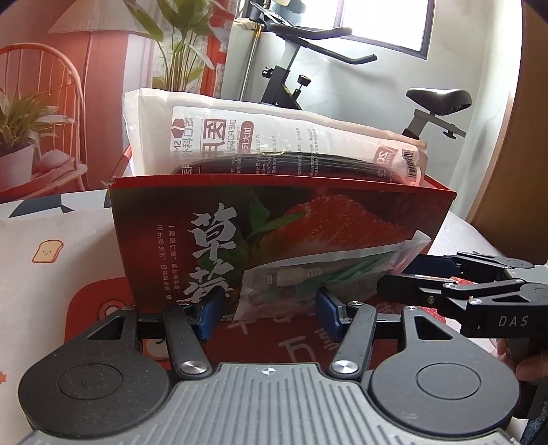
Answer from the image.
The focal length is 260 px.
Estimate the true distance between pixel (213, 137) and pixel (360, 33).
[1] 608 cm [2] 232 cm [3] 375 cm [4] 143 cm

[4]

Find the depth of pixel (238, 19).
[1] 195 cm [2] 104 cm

[2]

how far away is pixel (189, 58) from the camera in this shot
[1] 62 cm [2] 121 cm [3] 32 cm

[1]

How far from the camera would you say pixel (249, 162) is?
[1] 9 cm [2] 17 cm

[2]

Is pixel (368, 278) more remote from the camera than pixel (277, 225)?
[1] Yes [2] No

[1]

